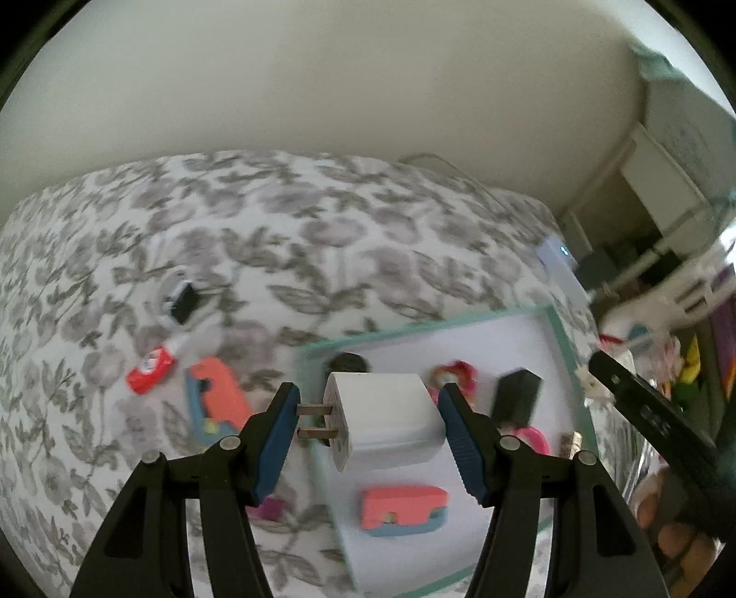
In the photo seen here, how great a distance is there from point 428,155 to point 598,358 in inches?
15.33

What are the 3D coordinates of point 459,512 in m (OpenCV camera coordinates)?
(0.084, 0.177, 0.200)

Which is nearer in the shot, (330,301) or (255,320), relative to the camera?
(255,320)

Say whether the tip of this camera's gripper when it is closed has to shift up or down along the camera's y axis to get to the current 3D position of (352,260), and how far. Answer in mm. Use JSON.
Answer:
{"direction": "up", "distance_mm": 93}

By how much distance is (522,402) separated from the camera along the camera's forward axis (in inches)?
8.52

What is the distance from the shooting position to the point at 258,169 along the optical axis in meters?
0.330

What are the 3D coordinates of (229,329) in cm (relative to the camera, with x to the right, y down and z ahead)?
(-12.5, 1.2, 23.6)

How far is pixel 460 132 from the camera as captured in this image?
0.361 m

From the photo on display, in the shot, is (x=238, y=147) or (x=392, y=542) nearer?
(x=392, y=542)

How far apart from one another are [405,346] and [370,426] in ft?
0.537

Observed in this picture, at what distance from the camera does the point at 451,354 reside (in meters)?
0.265

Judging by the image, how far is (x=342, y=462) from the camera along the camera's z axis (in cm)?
10.4

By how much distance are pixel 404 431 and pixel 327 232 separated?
0.814 ft

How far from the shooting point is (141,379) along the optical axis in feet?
0.597

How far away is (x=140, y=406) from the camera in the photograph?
187 mm

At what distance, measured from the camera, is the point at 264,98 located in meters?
0.297

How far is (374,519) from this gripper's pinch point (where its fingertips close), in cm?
12.5

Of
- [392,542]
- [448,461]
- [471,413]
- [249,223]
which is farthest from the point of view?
[249,223]

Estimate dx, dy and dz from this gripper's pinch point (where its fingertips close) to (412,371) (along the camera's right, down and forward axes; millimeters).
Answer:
(42, 16, 120)

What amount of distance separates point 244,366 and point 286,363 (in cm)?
3.8

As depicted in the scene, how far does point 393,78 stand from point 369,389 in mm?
400

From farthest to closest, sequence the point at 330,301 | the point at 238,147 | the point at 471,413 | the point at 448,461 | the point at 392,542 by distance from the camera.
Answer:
the point at 238,147 > the point at 330,301 > the point at 448,461 > the point at 392,542 > the point at 471,413

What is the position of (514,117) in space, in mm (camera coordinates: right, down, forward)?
(236, -319, 323)

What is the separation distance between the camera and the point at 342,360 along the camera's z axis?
0.220m

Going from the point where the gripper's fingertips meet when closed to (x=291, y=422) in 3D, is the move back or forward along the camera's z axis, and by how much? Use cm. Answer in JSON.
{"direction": "back", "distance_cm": 2.6}

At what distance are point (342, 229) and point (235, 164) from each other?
0.198 metres
